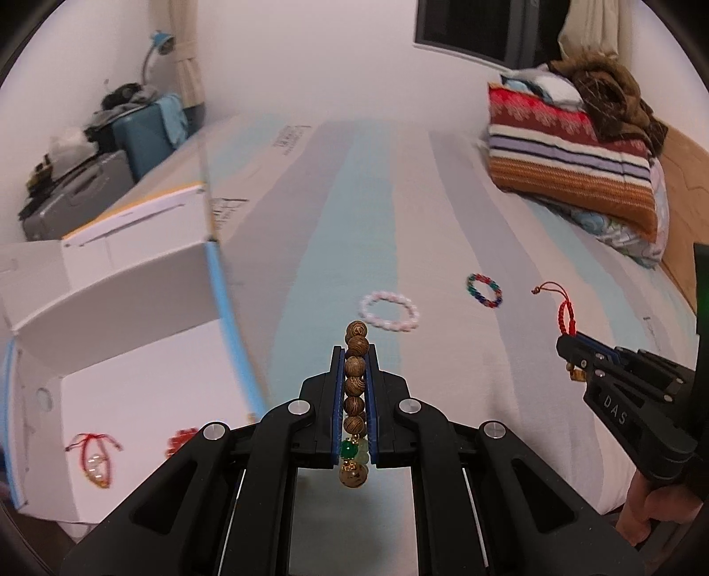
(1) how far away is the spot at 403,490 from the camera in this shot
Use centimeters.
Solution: 20.6 cm
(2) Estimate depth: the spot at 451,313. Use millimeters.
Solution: 360 mm
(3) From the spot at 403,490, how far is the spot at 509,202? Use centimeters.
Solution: 78.6 cm
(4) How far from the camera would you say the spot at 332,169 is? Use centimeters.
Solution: 71.1 cm
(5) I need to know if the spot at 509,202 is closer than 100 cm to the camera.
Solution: Yes
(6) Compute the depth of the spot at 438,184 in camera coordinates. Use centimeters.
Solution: 69.5 cm
